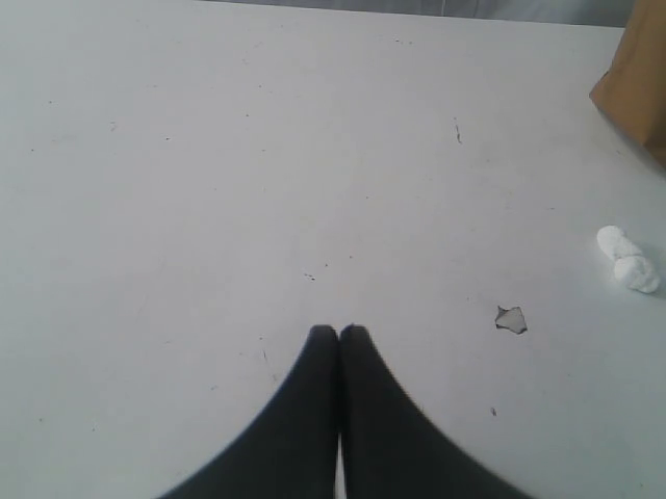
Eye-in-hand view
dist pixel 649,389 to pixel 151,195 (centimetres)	38.2
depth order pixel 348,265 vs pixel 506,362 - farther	pixel 348,265
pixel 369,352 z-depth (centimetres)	10.1
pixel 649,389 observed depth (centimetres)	31.6
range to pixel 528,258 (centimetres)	38.9
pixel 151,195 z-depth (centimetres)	42.7
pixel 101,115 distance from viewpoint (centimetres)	50.6
